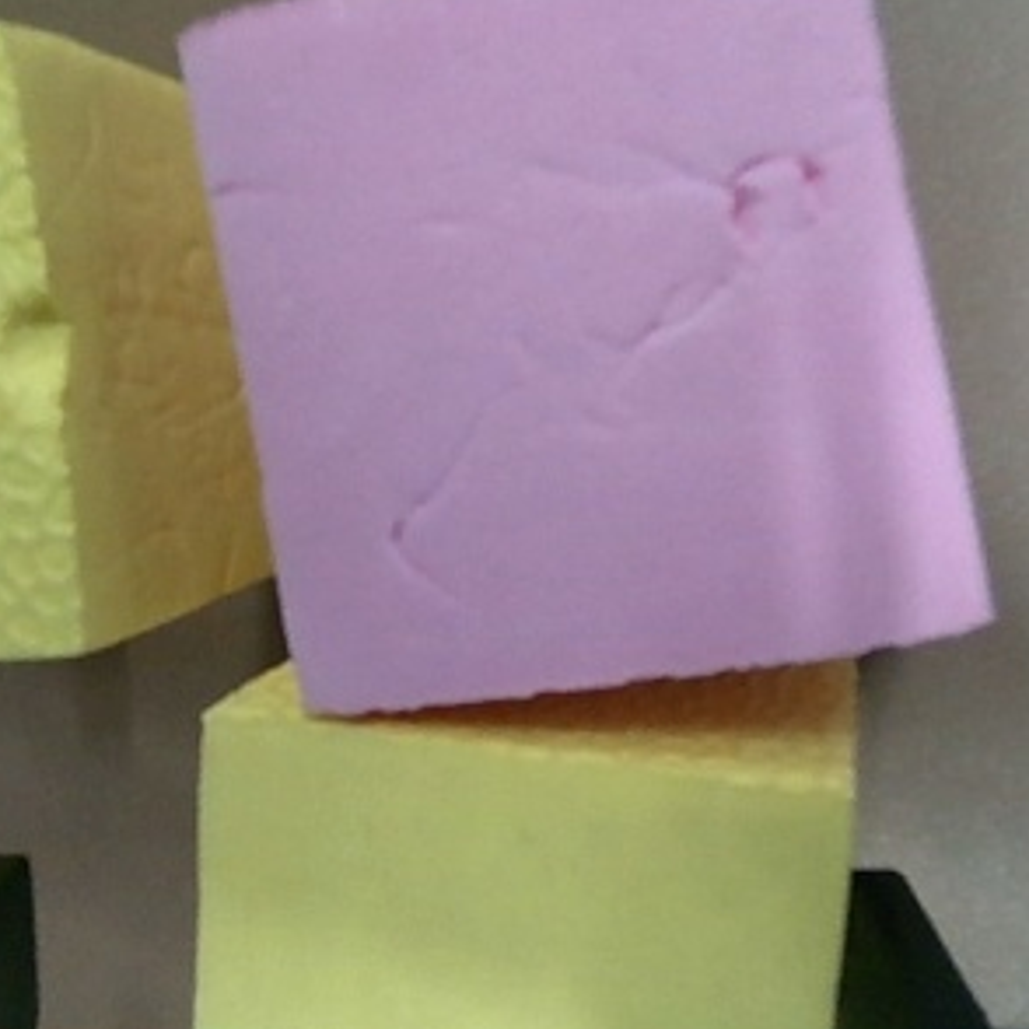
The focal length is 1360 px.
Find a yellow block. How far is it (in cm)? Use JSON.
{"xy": [512, 974], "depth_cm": 11.6}
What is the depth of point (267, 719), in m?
0.119
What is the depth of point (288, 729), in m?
0.118
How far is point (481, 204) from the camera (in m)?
0.112
